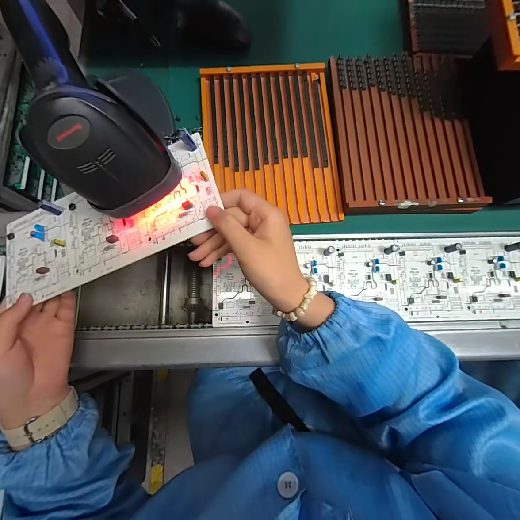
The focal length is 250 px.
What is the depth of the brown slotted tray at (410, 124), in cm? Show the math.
Edges: (330, 58), (490, 203)
Real span ≈ 29.8 cm
Span in pixels = sqrt((490 - 330)^2 + (203 - 58)^2) = 216 px
Depth = focal length * real span / span in pixels = 250 * 29.8 / 216 = 34.5 cm
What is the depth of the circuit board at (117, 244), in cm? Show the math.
Edges: (7, 276), (213, 176)
Real span ≈ 24.0 cm
Span in pixels = sqrt((213 - 7)^2 + (276 - 176)^2) = 229 px
Depth = focal length * real span / span in pixels = 250 * 24.0 / 229 = 26.2 cm
